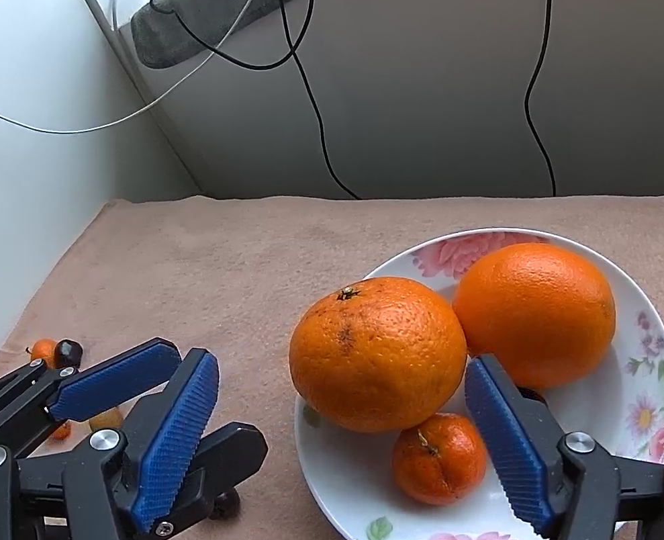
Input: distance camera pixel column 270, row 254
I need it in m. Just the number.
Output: 0.308
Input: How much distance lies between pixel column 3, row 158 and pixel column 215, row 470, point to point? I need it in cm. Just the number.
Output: 44.5
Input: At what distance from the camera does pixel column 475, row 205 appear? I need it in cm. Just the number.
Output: 27.6
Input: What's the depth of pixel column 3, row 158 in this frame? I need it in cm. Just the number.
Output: 33.8
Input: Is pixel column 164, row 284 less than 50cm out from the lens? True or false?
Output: true
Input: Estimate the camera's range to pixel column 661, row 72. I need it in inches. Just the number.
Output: 9.6
